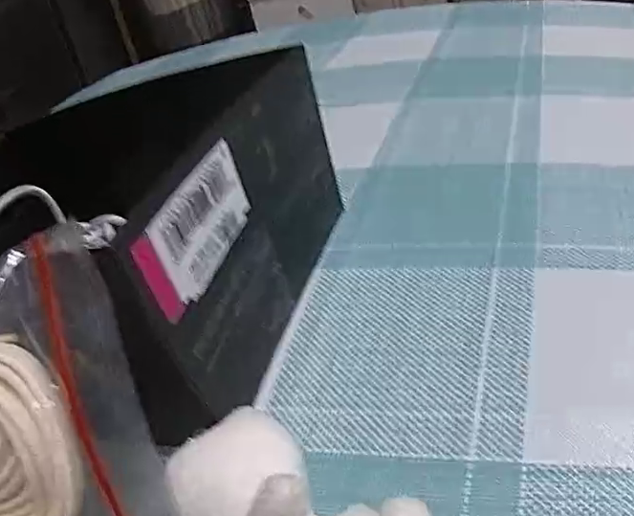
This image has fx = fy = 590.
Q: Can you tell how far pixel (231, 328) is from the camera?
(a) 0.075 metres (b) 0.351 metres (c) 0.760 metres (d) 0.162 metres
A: (d)
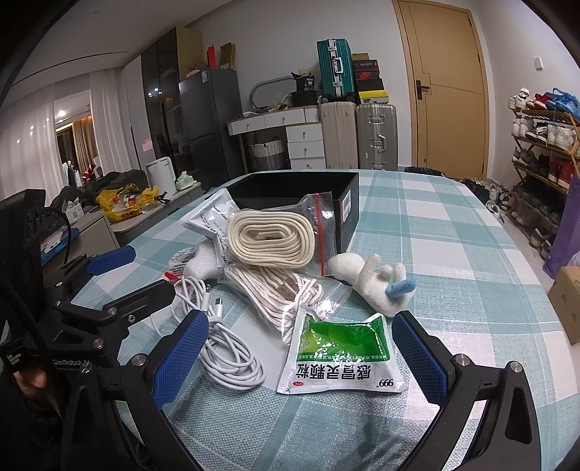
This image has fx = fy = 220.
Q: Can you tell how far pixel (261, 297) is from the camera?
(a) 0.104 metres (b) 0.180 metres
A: (b)
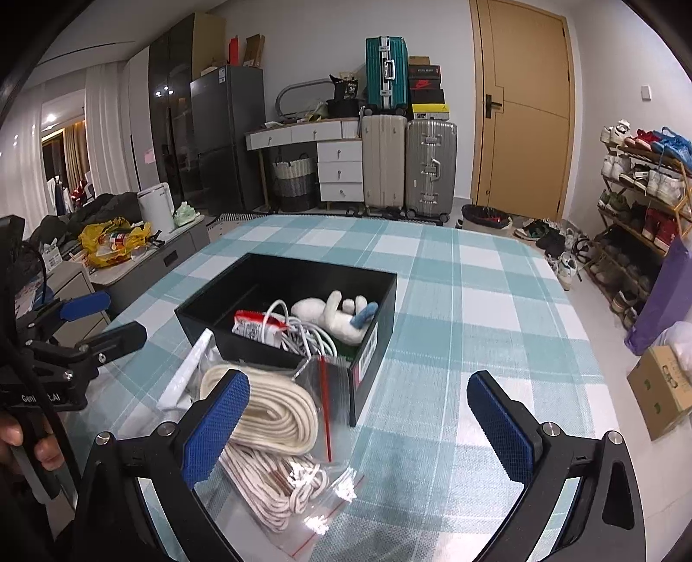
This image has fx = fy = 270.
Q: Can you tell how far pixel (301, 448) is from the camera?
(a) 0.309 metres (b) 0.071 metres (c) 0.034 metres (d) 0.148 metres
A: (d)
